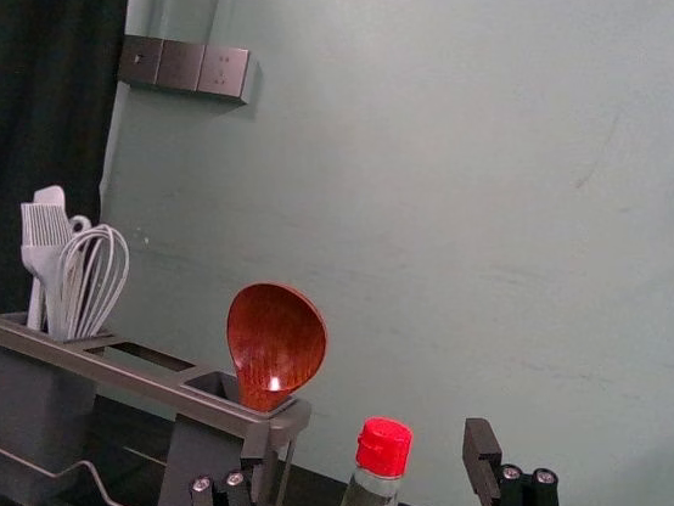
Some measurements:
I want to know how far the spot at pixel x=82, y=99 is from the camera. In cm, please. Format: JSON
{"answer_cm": 90.2}
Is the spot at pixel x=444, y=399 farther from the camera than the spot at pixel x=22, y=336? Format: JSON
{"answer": true}
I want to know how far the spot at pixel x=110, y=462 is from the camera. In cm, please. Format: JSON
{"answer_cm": 48.2}
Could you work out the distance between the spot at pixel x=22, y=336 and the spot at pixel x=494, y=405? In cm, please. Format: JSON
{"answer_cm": 70.4}
